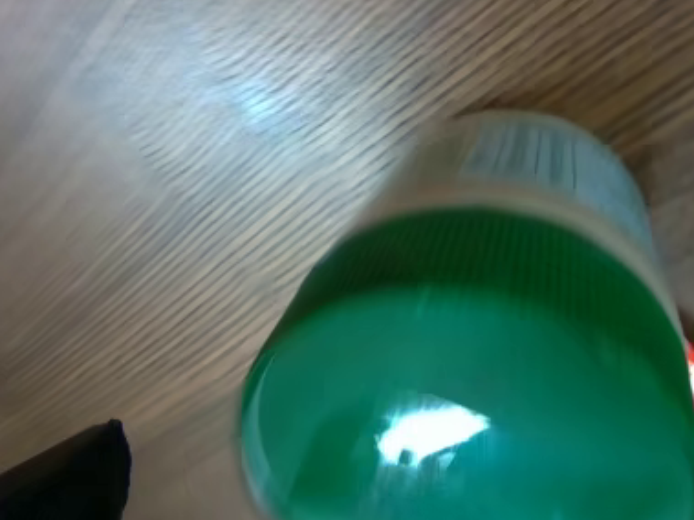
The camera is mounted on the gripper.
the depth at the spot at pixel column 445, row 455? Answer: 3.1 in
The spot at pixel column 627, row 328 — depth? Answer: 2.8 in
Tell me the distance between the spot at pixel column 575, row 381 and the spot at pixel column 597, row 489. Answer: 0.6 in
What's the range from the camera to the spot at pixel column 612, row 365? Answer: 2.7 in
